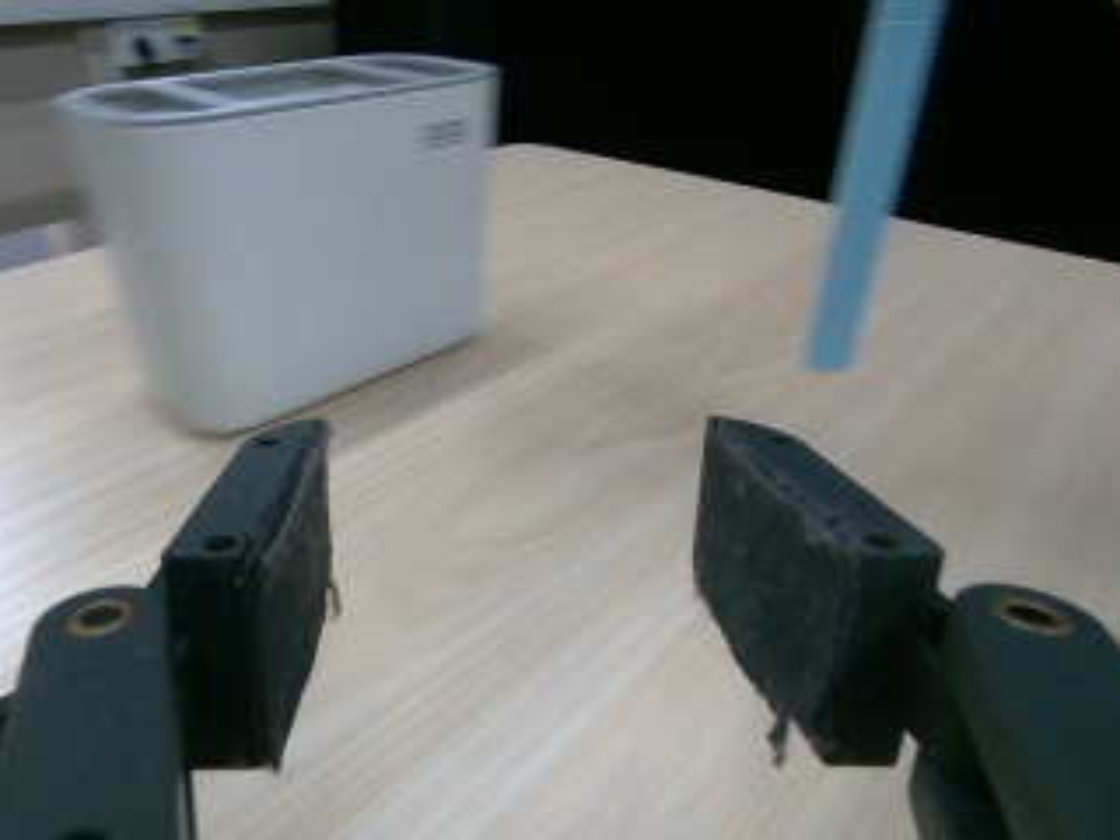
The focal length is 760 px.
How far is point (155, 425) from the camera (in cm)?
28.8
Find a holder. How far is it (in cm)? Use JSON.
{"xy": [292, 246], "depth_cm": 25.5}
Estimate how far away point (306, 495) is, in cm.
8.7
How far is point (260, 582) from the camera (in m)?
0.070
